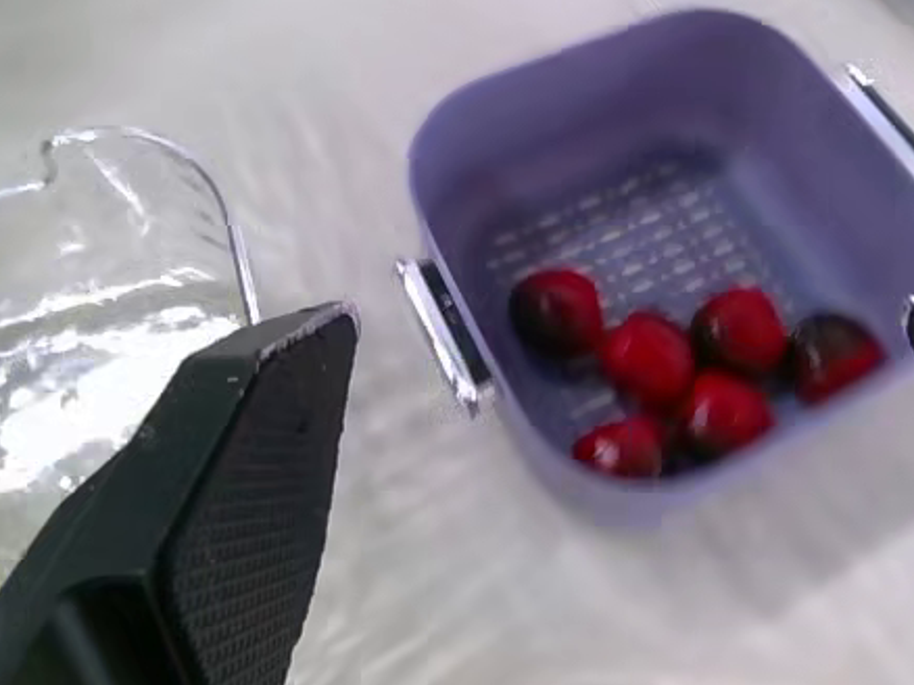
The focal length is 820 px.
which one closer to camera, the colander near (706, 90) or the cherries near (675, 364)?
The cherries
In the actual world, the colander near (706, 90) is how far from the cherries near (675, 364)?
Around 11.3 cm
